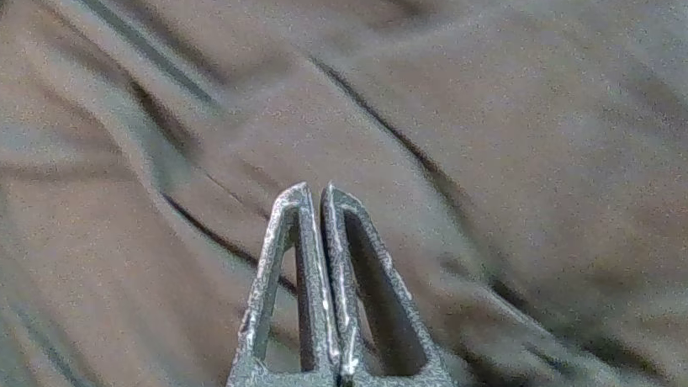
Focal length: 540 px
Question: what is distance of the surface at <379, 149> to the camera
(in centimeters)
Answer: 17.7cm

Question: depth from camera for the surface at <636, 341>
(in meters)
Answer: 0.170m

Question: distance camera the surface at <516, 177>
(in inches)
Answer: 6.8in

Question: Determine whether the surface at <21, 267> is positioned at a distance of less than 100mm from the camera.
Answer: no

